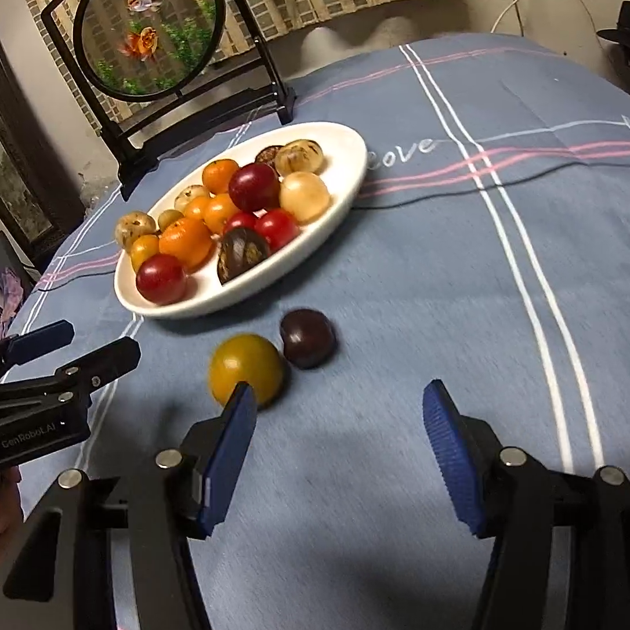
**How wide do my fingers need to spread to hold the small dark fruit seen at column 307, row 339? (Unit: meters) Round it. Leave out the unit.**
0.03

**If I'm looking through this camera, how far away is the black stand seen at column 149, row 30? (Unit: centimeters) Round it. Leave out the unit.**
41

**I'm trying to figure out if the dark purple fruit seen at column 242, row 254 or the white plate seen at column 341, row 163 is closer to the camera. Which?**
dark purple fruit

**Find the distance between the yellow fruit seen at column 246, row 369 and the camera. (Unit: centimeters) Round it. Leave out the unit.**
16

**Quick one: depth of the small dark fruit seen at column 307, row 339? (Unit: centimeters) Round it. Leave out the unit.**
18

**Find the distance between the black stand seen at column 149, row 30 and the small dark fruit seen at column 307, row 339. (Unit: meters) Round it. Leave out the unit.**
0.61

